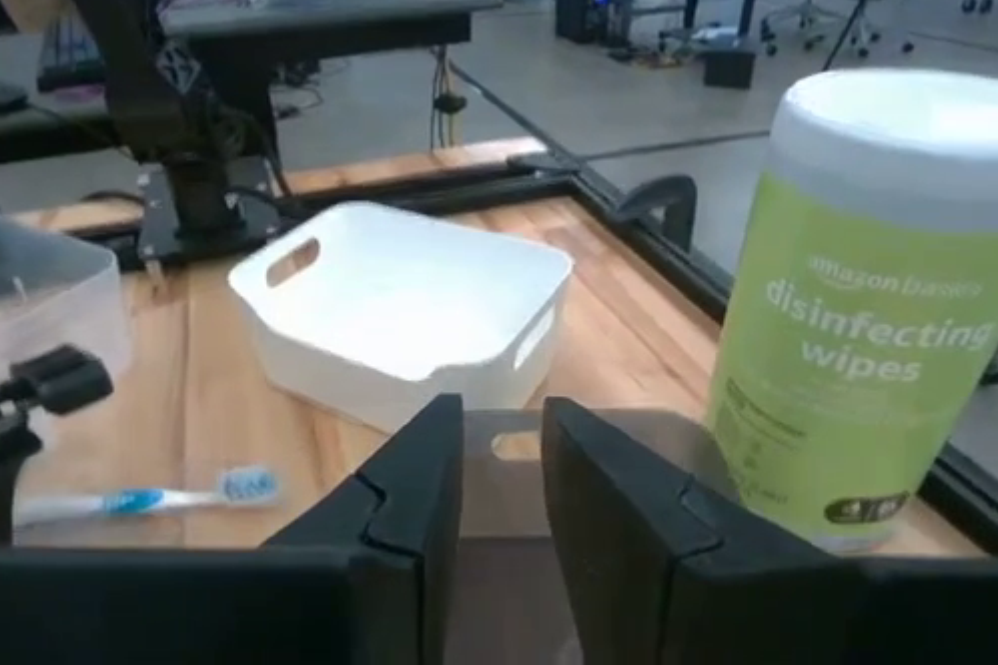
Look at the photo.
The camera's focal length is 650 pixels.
### What is the two-direction offset between the gripper axis and the toothbrush? Reply in plain English.
Needs 4.9 inches left and 6.3 inches down to point at the toothbrush.

### State the lateral offset of the white bin @ (x=415, y=315) with respect to the gripper tips. Tell me briefly.
Around 1.6 inches left.

### What's the approach-axis offset to the white bin @ (x=415, y=315) from the fingertips? Tell me briefly.
Roughly 14.6 inches.

### how much further forward from the jaw tips to the toothbrush
Tell me briefly.
8.0 inches along the approach axis.

